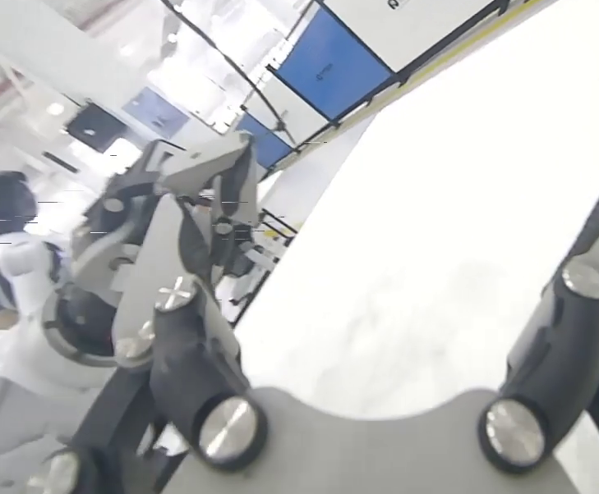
Input: How far is the spot at 504,87 from me, looking through this camera? A rough figure will do.
Output: ~36cm.
Input: Roughly how far is the spot at 468,111 from the spot at 173,34 in the actual scene? A rough figure will do.
Output: ~500cm.
Input: please estimate depth for the spot at 435,15
A rough figure will do.
Output: ~196cm.
Input: Check if the spot at 454,391 is closer to camera than the spot at 173,34.
Output: Yes.
Input: I'm wondering how far the spot at 454,391 is from the spot at 517,102. A rough figure will do.
Output: ~29cm.
